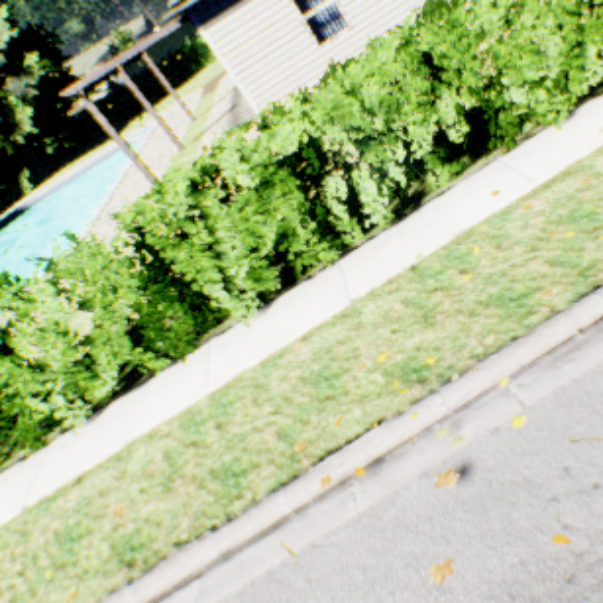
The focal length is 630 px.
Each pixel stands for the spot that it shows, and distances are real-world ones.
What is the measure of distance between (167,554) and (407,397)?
216cm

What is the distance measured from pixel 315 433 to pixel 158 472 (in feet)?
5.88

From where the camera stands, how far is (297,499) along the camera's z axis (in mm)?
4758

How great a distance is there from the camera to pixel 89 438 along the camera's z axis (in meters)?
7.68

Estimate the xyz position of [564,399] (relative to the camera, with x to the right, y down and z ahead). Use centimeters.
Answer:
(174, 65, 394)

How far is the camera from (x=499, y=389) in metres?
4.38

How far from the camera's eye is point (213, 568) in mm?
4903

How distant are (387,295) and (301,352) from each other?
1.01 metres

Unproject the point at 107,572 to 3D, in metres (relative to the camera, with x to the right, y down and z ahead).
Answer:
(-1.45, 2.11, 5.48)

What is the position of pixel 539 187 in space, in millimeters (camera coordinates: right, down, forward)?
(2392, -1143, 5923)

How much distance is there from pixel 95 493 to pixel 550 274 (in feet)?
15.6

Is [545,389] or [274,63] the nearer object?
[545,389]

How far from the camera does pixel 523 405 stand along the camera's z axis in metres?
4.13

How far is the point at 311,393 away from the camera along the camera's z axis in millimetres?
5620

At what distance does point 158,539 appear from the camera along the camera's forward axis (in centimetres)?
539

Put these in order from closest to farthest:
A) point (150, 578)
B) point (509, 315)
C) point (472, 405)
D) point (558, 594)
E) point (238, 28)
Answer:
1. point (558, 594)
2. point (472, 405)
3. point (509, 315)
4. point (150, 578)
5. point (238, 28)

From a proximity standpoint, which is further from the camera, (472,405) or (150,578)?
(150,578)

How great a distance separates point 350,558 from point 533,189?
387 cm

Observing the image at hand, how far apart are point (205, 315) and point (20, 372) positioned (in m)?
2.03

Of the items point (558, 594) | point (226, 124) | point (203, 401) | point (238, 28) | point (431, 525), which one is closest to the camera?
point (558, 594)

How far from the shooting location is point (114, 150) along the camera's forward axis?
114 ft

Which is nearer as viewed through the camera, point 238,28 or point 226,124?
point 238,28

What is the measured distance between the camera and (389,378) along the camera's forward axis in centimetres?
509
